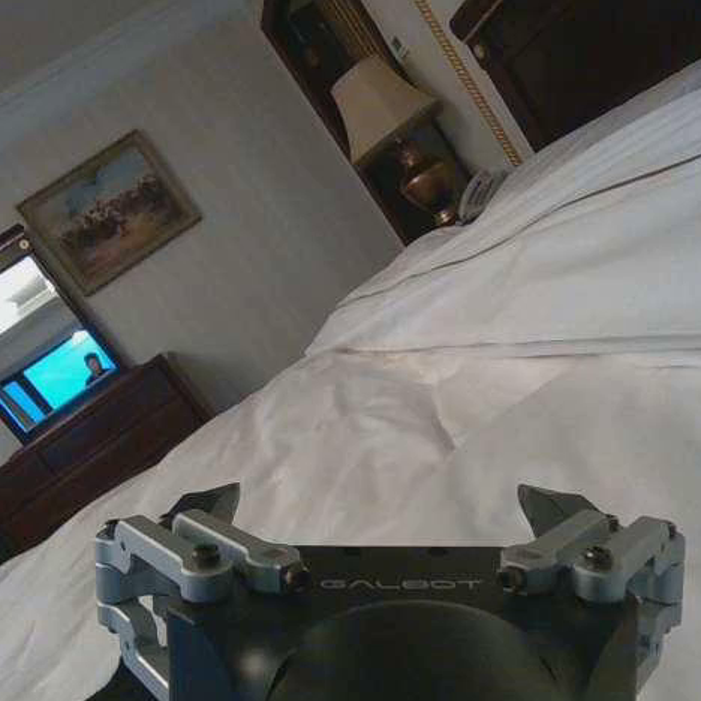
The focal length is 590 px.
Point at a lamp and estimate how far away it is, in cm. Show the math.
Pixel: (381, 108)
Edge pixels: (333, 86), (455, 175)
Size in pixels = √((455 - 333)² + (175 - 86)²) = 151 px
Physical size ≈ 60.4 cm
Depth = focal length × physical size / size in pixels = 590 × 60.4 / 151 = 236.0 cm
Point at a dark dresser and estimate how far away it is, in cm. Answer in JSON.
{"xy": [144, 412], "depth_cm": 293.5}
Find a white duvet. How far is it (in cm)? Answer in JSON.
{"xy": [527, 349], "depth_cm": 53.7}
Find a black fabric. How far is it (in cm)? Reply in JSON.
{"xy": [117, 692], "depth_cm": 47.0}
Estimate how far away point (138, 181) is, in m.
3.357
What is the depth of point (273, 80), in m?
3.513
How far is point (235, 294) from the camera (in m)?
3.511
